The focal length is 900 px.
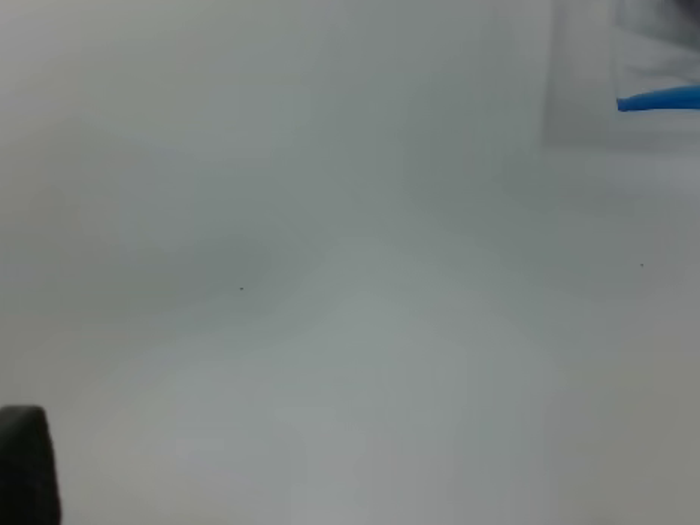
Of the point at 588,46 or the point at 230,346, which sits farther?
the point at 588,46

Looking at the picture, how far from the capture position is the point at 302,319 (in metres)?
0.429

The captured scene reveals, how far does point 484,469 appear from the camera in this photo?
39.1 cm

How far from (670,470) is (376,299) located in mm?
152

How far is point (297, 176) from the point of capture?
0.477 m

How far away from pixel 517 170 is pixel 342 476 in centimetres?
19.3

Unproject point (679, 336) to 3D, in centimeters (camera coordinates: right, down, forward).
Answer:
(15.8, 3.5, 43.3)

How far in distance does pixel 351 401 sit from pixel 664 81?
10.51 inches

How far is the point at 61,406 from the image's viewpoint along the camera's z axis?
1.305ft

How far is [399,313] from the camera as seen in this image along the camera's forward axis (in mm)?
434

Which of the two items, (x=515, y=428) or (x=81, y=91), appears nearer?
(x=515, y=428)

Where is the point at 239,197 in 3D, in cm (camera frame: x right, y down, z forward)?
(-5.7, -3.4, 46.8)

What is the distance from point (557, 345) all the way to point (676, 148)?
14.5cm

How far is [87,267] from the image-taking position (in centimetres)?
44.0

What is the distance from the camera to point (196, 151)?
1.589 feet

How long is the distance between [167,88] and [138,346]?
0.162 m

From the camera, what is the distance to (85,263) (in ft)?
1.448

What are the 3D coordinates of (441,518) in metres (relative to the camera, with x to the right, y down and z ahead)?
(0.038, 0.106, 0.377)

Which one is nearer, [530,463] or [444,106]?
[530,463]

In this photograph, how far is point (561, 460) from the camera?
39.5 centimetres

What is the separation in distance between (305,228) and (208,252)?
0.163 feet
